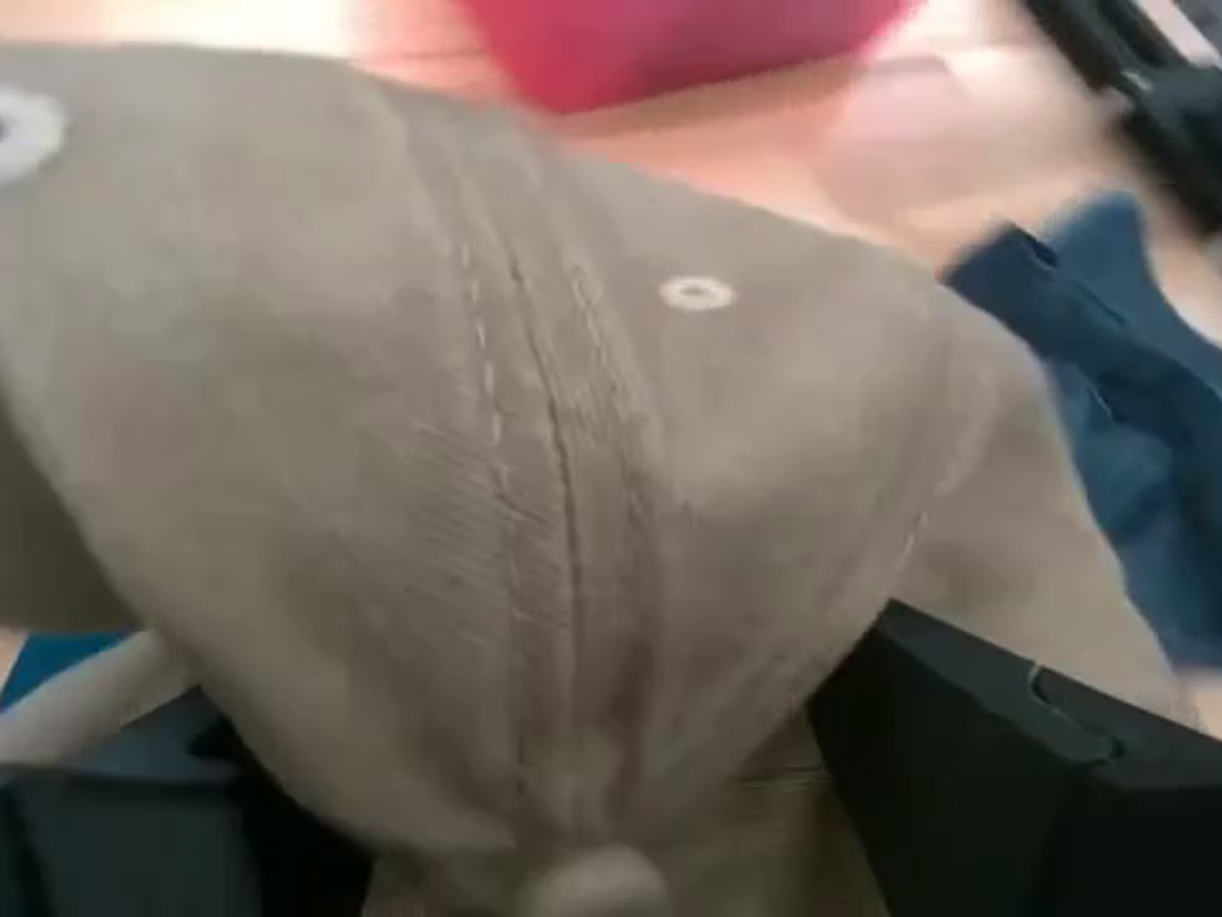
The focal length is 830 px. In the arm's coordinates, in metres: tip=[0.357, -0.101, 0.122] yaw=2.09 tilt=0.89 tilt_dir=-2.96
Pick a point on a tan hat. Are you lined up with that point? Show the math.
Tan hat: pixel (332, 385)
Where the gripper would land if lowered vertically: (610, 609)
Error right in the picture: about -0.044 m
Error up in the picture: about 0.003 m
Picture right, in the arm's axes = (cos(yaw), sin(yaw)) = (cos(2.09), sin(2.09)) = (-0.496, 0.868)
Picture up, in the arm's axes = (-sin(yaw), cos(yaw)) = (-0.868, -0.496)
Move = error right * picture right + error up * picture up = -0.044 * (-0.496, 0.868) + 0.003 * (-0.868, -0.496) = (0.019, -0.040) m
Target = tip + move = (0.357, -0.101) + (0.019, -0.040) = (0.376, -0.141) m
Length of the move = sqrt(0.019^2 + (-0.040)^2) = 0.044 m
Lined up (within 0.02 m)? 0.044 >= 0.02, so no
